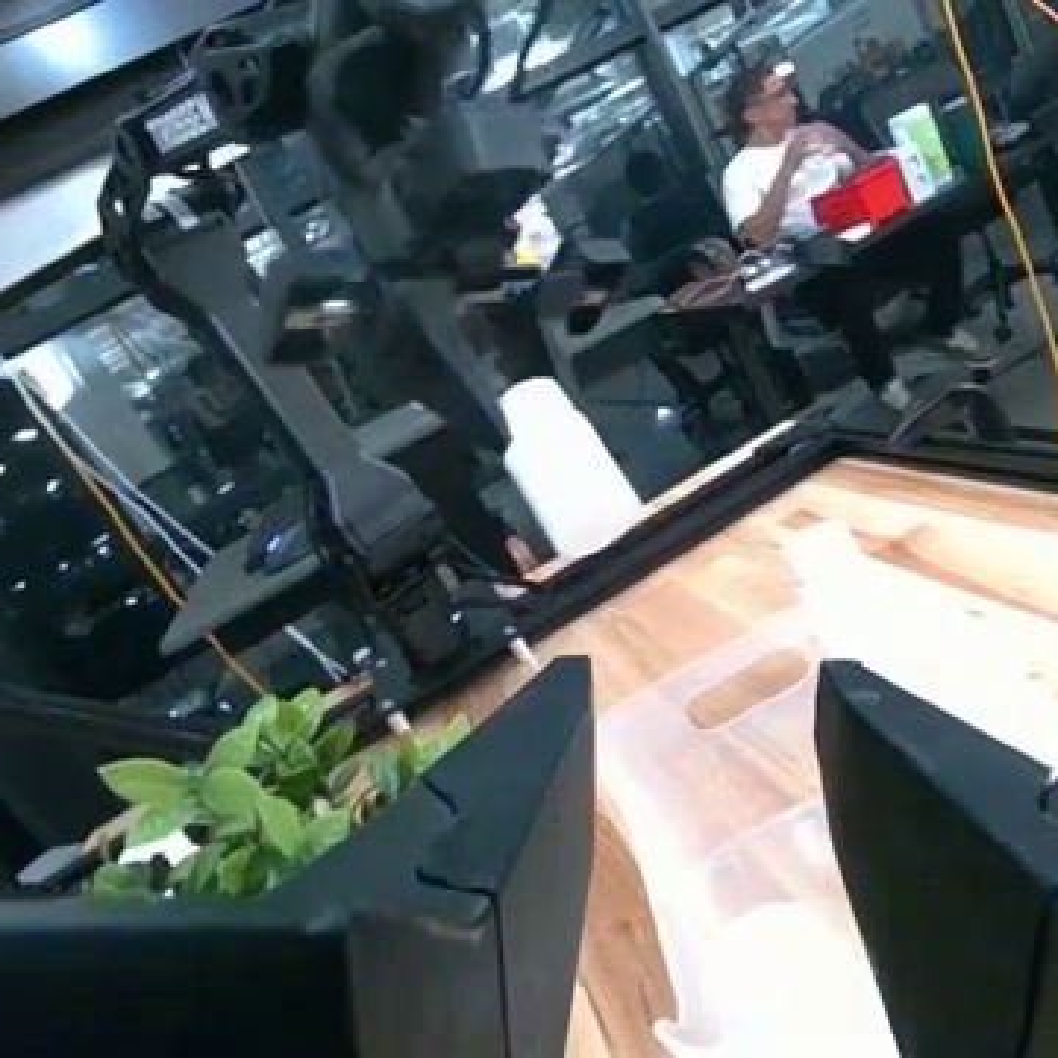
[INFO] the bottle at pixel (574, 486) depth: 39.0 cm
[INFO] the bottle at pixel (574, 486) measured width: 4.1 cm
